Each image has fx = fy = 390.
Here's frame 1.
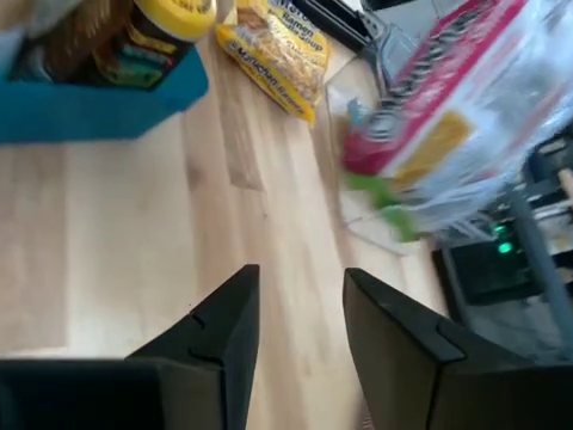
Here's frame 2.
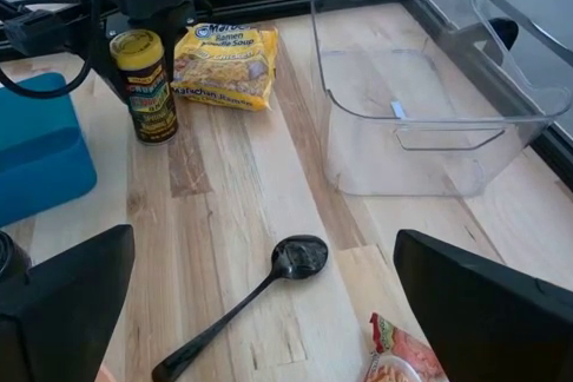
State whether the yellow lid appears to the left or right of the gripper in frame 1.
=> left
